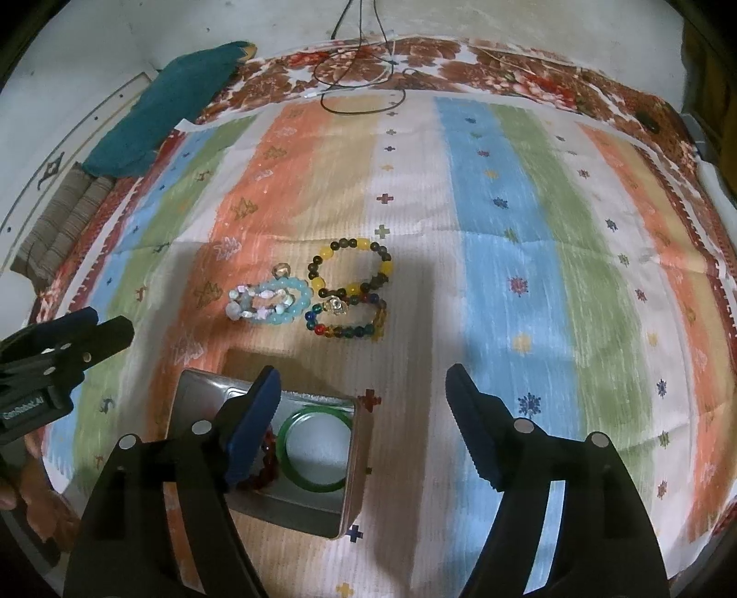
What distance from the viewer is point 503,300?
0.795ft

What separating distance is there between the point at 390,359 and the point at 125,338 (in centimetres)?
19.5

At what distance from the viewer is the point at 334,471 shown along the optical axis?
19.2 centimetres

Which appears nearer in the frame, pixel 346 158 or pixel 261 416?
pixel 261 416

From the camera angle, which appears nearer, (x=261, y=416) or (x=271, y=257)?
(x=261, y=416)

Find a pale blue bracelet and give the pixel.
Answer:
(270, 304)

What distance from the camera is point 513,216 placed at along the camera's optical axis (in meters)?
0.286

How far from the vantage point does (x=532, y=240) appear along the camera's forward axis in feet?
0.879

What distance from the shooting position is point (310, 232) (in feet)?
1.016

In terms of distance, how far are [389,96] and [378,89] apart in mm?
57

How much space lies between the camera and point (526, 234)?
0.272 m

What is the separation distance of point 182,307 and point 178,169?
0.377 meters

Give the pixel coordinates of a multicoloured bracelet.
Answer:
(346, 320)

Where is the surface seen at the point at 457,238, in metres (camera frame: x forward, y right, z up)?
(0.276, 0.092, 0.065)

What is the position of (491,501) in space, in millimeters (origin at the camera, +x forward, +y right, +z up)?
(162, 95, -154)

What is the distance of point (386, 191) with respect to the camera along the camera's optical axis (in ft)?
1.068

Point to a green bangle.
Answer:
(316, 449)

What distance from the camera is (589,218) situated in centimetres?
28.0

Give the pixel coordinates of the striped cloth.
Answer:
[507, 276]

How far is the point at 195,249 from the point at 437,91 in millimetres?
553

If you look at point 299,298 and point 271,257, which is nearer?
point 299,298
